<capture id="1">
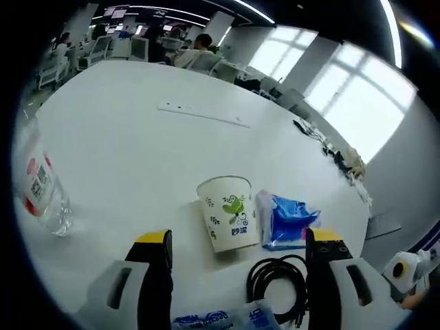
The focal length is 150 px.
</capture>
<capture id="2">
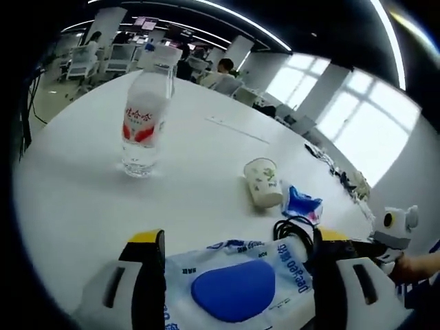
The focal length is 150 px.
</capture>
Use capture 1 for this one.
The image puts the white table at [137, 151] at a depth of eight inches.
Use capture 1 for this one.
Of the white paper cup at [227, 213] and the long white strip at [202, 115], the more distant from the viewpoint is the long white strip.
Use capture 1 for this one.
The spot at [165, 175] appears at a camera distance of eight inches.
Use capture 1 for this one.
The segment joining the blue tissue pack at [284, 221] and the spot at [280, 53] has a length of one hundred fifty-eight inches.
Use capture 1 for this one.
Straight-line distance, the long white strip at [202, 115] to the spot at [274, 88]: ninety-nine inches.
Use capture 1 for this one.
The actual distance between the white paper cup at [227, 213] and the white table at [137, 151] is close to seven inches.
